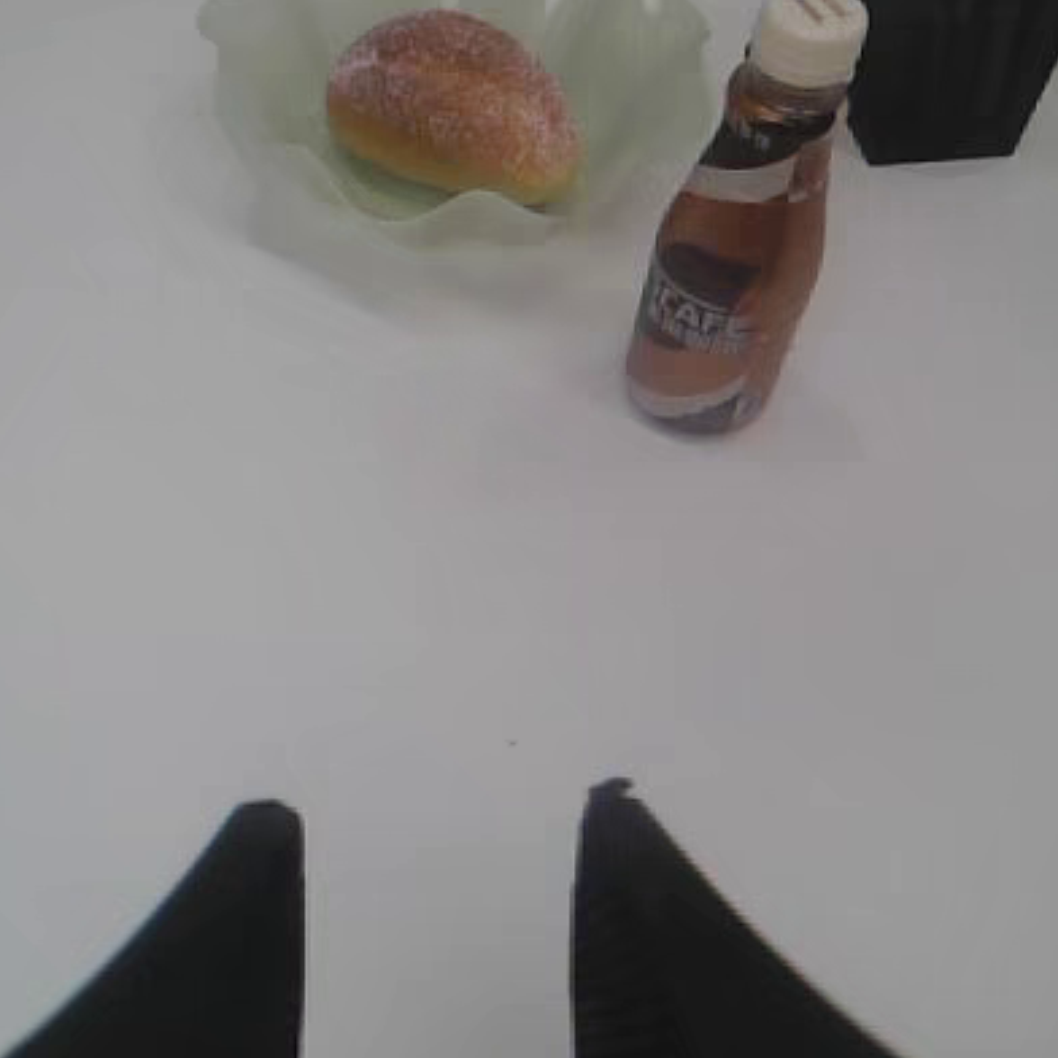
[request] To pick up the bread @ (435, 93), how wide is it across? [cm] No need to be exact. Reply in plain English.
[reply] Close to 7 centimetres.
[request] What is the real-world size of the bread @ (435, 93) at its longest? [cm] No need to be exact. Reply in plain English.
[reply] I'd guess 11 centimetres.
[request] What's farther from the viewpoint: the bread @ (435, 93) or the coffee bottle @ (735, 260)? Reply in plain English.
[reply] The bread, I'd say.
